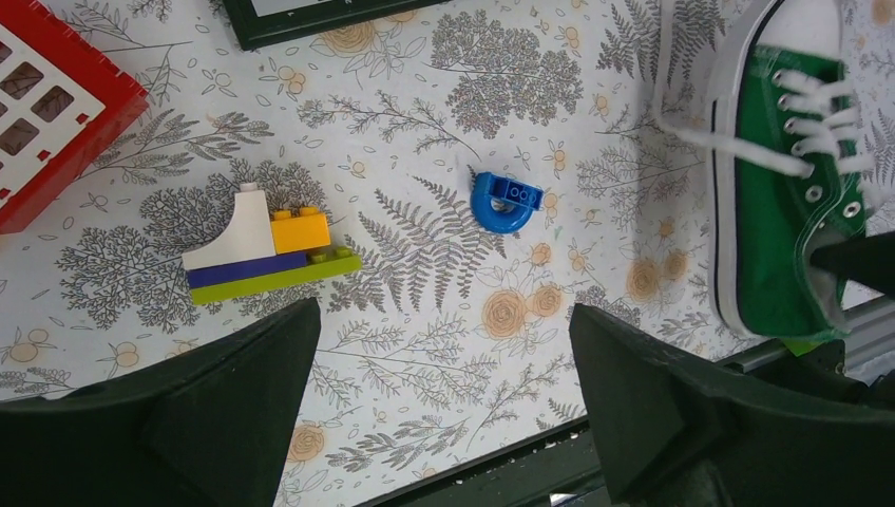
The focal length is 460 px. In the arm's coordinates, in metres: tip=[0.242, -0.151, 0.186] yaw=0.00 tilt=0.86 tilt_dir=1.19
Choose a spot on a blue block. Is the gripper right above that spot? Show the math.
Blue block: pixel (252, 268)
Where the gripper would land: (353, 268)
Offset right in the image ~ -0.057 m
Offset up in the image ~ 0.002 m
Image right, in the arm's axes = (cos(yaw), sin(yaw)) = (cos(0.00), sin(0.00)) = (1.000, 0.000)
Image up, in the arm's axes = (-sin(yaw), cos(yaw)) = (0.000, 1.000)
Move = offset right * image right + offset up * image up = -0.057 * (1.000, 0.000) + 0.002 * (0.000, 1.000) = (-0.057, 0.002) m
Target = tip + move = (0.242, -0.151) + (-0.057, 0.002) = (0.185, -0.149) m
Length of the move = sqrt((-0.057)**2 + 0.002**2) = 0.057 m
Lined up (within 0.02 m)? 0.057 >= 0.02, so no
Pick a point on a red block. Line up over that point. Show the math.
Red block: pixel (113, 97)
Where the gripper would land: (353, 268)
Offset right in the image ~ -0.119 m
Offset up in the image ~ 0.092 m
Image right, in the arm's axes = (cos(yaw), sin(yaw)) = (cos(0.00), sin(0.00)) = (1.000, 0.000)
Image up, in the arm's axes = (-sin(yaw), cos(yaw)) = (0.000, 1.000)
Move = offset right * image right + offset up * image up = -0.119 * (1.000, 0.000) + 0.092 * (0.000, 1.000) = (-0.119, 0.092) m
Target = tip + move = (0.242, -0.151) + (-0.119, 0.092) = (0.123, -0.059) m
Length of the move = sqrt((-0.119)**2 + 0.092**2) = 0.150 m
Lined up to begin with (within 0.02 m)? 0.150 >= 0.02, so no
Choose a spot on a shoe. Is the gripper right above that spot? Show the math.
Shoe: pixel (784, 163)
Where the gripper would land: (353, 268)
Offset right in the image ~ 0.285 m
Offset up in the image ~ 0.070 m
Image right, in the arm's axes = (cos(yaw), sin(yaw)) = (cos(0.00), sin(0.00)) = (1.000, 0.000)
Image up, in the arm's axes = (-sin(yaw), cos(yaw)) = (0.000, 1.000)
Move = offset right * image right + offset up * image up = 0.285 * (1.000, 0.000) + 0.070 * (0.000, 1.000) = (0.285, 0.070) m
Target = tip + move = (0.242, -0.151) + (0.285, 0.070) = (0.527, -0.081) m
Length of the move = sqrt(0.285**2 + 0.070**2) = 0.293 m
Lined up (within 0.02 m)? 0.293 >= 0.02, so no
